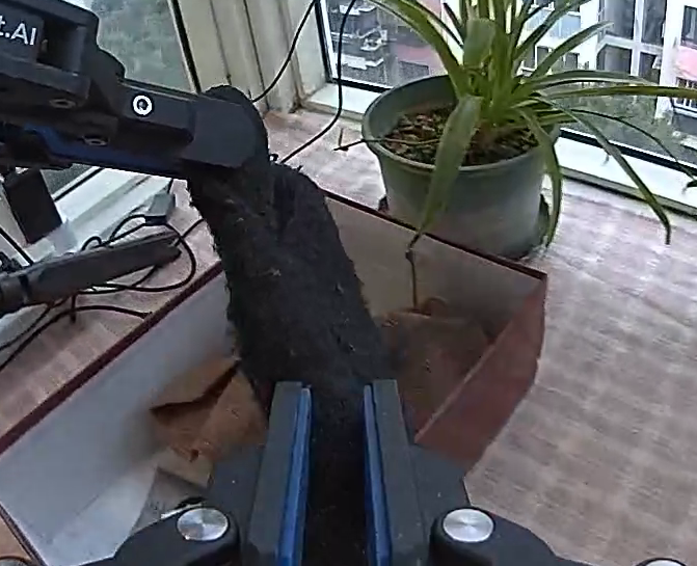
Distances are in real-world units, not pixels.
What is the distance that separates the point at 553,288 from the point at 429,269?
128mm

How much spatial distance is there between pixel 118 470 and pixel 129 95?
13.05 inches

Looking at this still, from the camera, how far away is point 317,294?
0.154 metres

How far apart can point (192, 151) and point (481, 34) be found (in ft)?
1.064

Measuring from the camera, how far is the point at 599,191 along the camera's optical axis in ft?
1.848

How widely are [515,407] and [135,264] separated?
0.332 meters

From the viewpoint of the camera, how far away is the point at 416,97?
1.735 feet

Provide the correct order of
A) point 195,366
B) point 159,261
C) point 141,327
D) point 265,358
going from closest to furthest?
point 265,358
point 141,327
point 195,366
point 159,261

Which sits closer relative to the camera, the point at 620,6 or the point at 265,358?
the point at 265,358

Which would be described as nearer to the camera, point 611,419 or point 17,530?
point 17,530

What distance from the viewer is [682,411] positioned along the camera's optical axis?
1.272 feet

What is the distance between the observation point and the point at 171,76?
27.20 inches

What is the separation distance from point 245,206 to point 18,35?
0.075m

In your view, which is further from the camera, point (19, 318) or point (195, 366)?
point (19, 318)

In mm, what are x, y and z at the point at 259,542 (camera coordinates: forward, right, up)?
(79, -11, -34)

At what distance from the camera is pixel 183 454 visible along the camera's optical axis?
1.288 feet

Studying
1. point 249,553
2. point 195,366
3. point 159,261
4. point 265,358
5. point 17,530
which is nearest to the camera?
point 249,553

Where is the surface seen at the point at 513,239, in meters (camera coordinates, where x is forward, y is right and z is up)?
(0.484, 0.127, 0.033)

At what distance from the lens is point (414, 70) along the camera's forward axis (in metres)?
0.663

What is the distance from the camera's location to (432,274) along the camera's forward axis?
422mm

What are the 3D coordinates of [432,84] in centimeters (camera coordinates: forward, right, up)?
(52.7, 7.2, 16.8)

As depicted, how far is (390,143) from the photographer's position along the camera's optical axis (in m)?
0.483

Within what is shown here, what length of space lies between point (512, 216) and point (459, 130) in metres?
0.131
